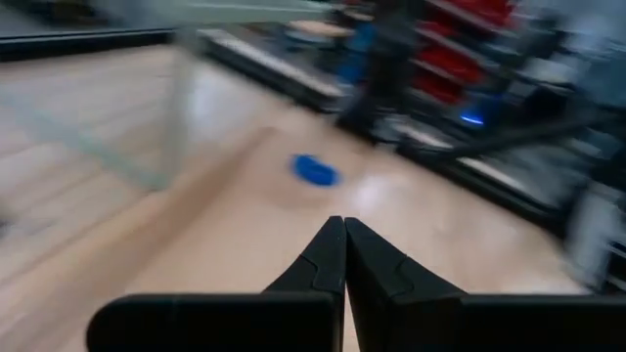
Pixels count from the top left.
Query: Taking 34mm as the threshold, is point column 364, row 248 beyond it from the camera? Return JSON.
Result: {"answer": true}
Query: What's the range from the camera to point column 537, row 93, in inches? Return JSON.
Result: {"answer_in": 126.0}
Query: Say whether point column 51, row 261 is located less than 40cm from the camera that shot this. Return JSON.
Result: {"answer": true}
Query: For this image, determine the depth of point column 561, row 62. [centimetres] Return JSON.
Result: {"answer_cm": 322.9}
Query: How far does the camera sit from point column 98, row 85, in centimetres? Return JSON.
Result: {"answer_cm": 36.2}
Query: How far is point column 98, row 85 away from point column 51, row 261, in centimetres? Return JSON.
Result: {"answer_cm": 24.9}
